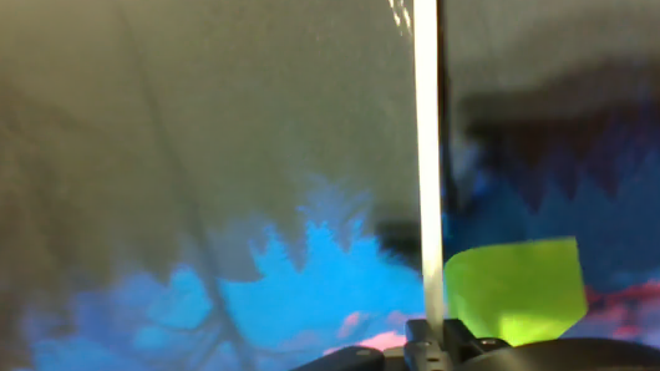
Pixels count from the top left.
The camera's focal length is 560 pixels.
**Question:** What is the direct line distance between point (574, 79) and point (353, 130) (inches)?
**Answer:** 5.5

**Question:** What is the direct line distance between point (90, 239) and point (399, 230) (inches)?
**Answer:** 9.2

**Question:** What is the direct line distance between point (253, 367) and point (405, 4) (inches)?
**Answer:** 11.4

